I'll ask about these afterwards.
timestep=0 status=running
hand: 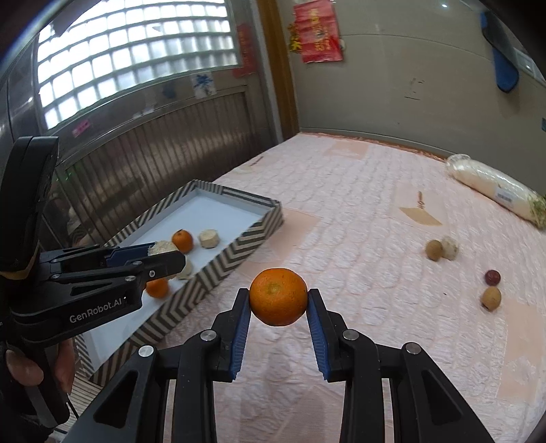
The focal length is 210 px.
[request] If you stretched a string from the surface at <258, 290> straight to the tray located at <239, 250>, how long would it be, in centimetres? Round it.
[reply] 14 centimetres
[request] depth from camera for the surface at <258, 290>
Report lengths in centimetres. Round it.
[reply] 11 centimetres
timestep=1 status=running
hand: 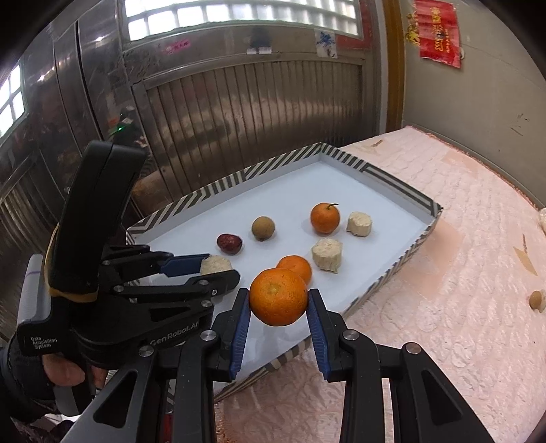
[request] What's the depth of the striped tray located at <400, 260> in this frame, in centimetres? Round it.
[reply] 15 centimetres
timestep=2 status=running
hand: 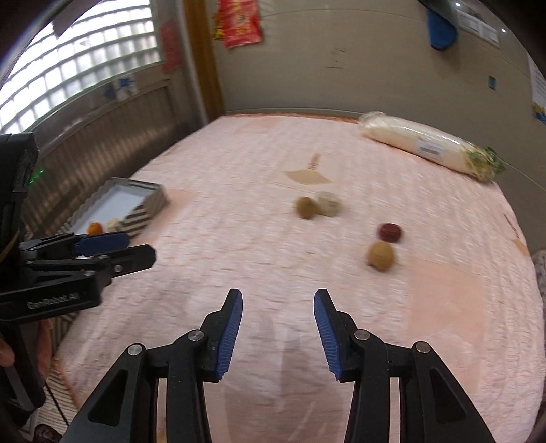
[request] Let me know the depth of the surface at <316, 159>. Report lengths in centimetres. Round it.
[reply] 34 centimetres
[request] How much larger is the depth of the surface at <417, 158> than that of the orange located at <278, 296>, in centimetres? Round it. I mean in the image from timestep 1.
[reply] 24 centimetres
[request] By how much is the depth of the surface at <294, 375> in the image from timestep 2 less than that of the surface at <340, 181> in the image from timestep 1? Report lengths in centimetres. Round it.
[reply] 16 centimetres
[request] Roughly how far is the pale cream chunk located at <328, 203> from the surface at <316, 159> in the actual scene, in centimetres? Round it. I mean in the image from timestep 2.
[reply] 15 centimetres
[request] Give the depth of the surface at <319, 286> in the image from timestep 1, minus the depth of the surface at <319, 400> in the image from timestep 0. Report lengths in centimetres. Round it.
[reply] 5 centimetres
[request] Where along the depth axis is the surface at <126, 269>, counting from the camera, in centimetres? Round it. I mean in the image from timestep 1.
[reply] 13 centimetres
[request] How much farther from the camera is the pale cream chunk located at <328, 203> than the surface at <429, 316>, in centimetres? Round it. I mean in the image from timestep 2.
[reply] 9 centimetres
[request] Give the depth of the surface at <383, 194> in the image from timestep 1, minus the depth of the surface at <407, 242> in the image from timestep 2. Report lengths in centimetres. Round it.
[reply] 6 centimetres
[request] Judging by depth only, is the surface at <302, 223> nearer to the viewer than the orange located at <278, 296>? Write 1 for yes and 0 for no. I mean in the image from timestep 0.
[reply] 0
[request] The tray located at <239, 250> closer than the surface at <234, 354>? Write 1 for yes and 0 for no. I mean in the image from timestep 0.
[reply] 0
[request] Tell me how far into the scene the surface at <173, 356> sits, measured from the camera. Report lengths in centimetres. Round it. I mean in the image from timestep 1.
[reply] 7 centimetres
